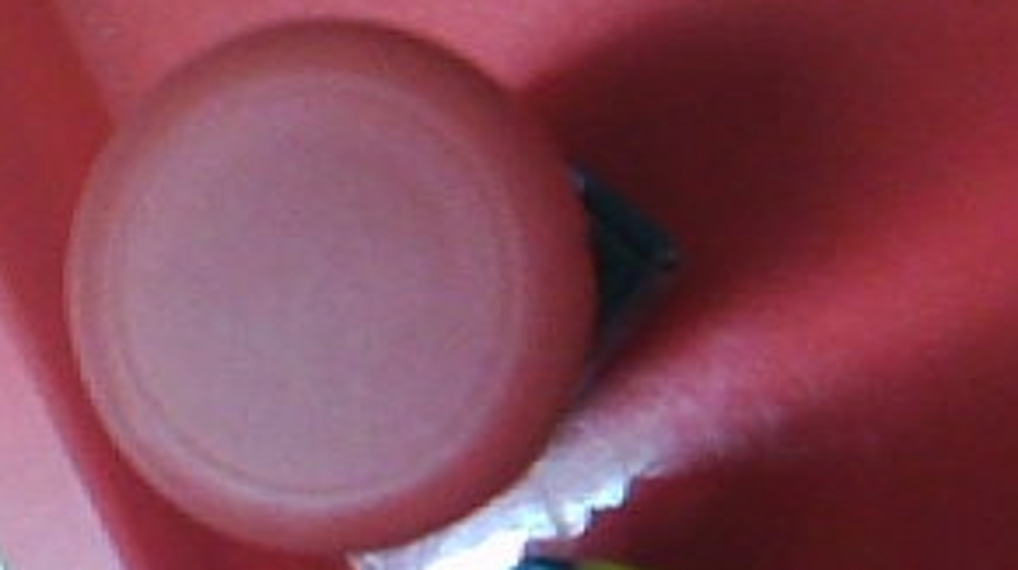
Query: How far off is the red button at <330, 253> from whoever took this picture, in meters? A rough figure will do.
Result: 0.12 m
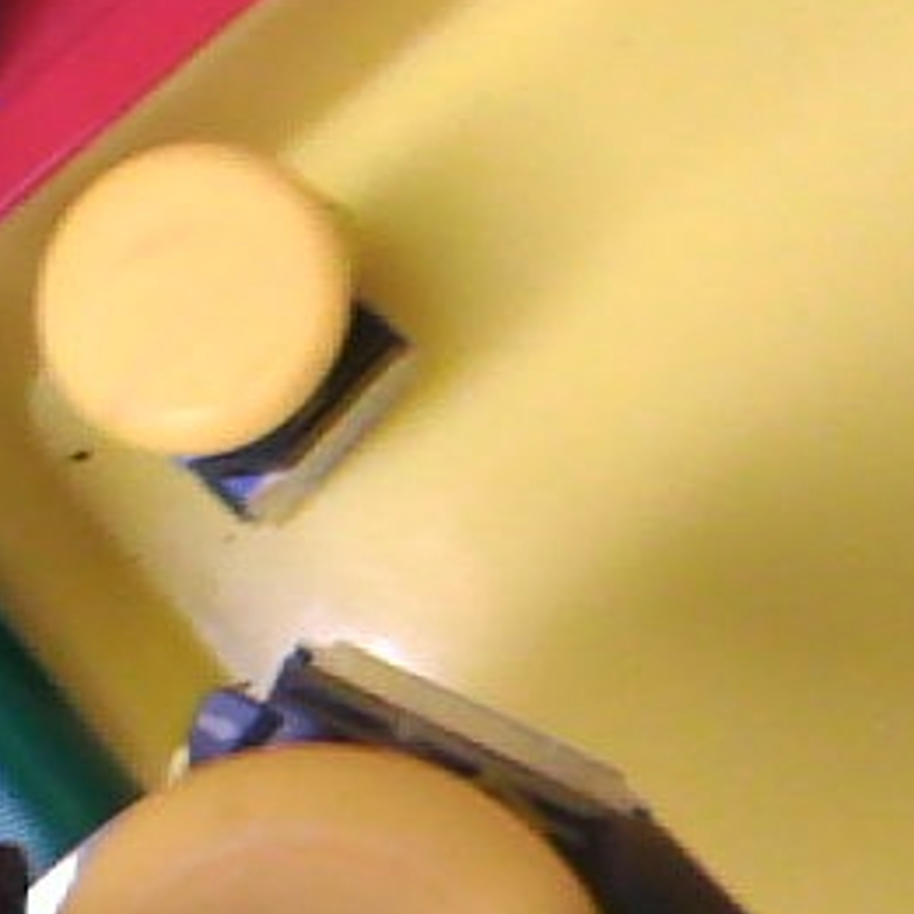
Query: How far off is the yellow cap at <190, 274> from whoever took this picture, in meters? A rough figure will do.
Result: 0.21 m
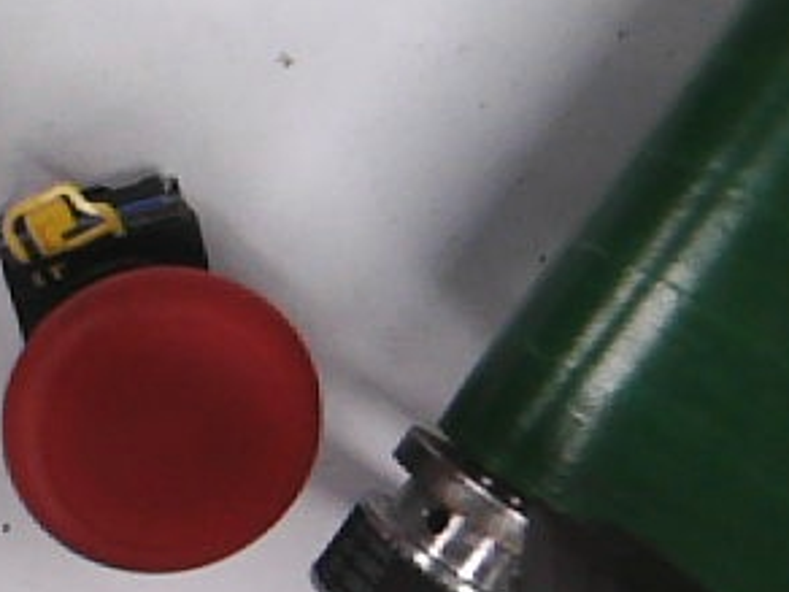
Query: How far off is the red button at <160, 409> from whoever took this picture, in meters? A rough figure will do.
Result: 0.16 m
